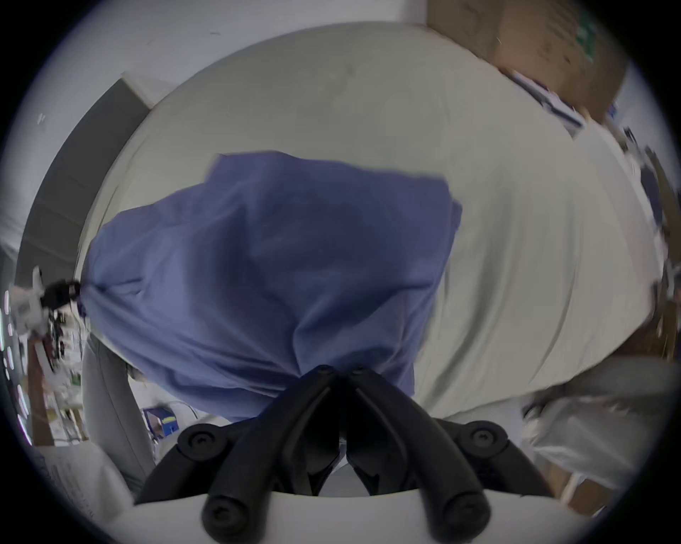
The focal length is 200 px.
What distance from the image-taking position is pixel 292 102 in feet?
0.557

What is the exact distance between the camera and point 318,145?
14.5 cm

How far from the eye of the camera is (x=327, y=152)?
14.1 centimetres

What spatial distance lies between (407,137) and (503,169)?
0.287 feet

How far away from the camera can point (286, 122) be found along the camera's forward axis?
16.0 centimetres

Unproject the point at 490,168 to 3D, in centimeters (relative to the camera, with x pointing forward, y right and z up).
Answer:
(11.9, 12.2, 8.5)

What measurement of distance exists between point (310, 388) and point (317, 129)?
7.56 inches

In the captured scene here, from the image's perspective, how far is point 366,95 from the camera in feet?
0.513

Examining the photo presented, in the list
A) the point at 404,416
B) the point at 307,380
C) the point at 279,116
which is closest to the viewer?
the point at 404,416

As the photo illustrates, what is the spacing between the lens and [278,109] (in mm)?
169

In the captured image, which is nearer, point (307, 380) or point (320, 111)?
point (307, 380)

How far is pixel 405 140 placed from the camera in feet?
0.443

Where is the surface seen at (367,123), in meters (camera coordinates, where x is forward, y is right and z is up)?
(0.145, 0.024, 0.131)

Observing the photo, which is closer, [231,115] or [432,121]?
[432,121]

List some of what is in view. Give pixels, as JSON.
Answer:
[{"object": "blue shirt", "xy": [266, 265]}]

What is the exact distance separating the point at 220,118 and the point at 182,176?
0.344ft

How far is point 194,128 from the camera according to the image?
203 millimetres

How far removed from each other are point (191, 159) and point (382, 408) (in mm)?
294
